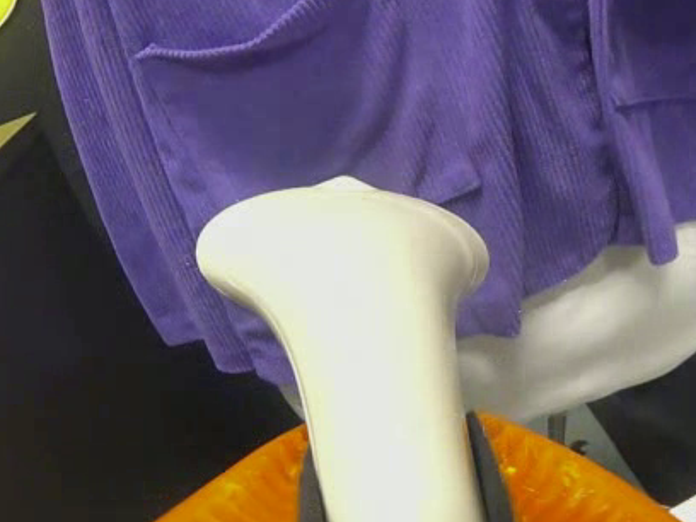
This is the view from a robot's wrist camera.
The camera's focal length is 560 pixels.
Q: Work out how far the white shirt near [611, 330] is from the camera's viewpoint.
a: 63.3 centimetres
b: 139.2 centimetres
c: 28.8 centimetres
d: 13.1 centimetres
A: c
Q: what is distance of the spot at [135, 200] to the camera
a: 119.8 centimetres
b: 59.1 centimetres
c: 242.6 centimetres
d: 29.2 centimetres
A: d
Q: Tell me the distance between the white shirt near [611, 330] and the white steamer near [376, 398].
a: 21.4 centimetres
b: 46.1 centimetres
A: a
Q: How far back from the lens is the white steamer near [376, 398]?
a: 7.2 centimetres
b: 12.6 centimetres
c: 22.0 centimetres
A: b
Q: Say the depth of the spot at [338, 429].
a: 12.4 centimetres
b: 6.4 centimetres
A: a
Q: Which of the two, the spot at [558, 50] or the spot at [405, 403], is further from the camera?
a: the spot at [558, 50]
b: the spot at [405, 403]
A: a
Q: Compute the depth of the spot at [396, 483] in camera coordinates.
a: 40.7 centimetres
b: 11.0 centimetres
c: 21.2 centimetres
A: b
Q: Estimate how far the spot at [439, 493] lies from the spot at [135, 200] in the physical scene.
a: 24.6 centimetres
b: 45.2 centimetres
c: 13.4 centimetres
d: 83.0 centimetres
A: a
